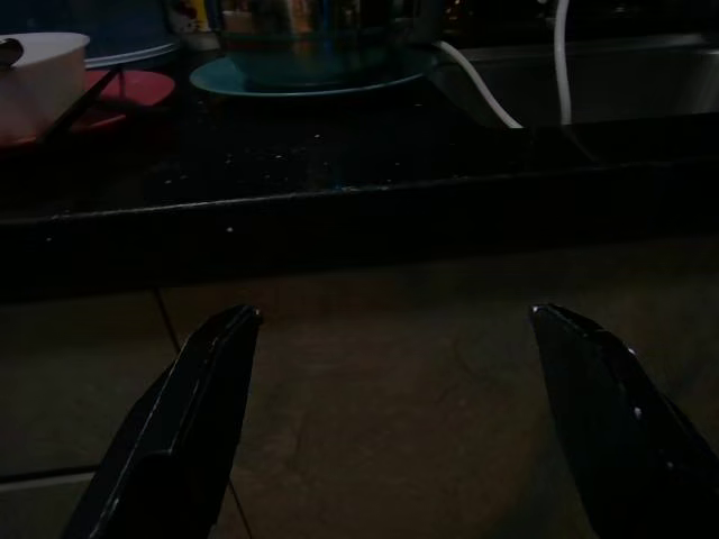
Q1. Which one is closer to the lens, the spot at pixel column 353, row 160 or the spot at pixel column 511, row 282, in this image?
A1. the spot at pixel column 353, row 160

Q2. Give the 3D distance separating the spot at pixel column 162, row 112 and the spot at pixel column 534, row 281. (in centimetres)
A2. about 30.7 centimeters

Q3. Tell me the distance from the viewpoint to the spot at pixel column 163, row 320. (in centimetres)
A3. about 29.6 centimeters

Q4. what is distance of the spot at pixel column 162, row 112 to the camera
(in centimetres)
A4. about 35.8 centimeters

Q5. Depth estimate for the spot at pixel column 274, row 191, please. (in centimetres)
A5. about 23.6 centimeters

Q6. is the spot at pixel column 99, row 373 further away than 20 centimeters from cam
A6. yes

Q7. Determine whether the spot at pixel column 534, row 281 is positioned at a distance of less than 80 centimeters from the camera.
A7. yes

Q8. Quick check: how far is the spot at pixel column 163, row 320 from the spot at pixel column 99, row 373, in centimetres?
A8. about 7.0 centimeters

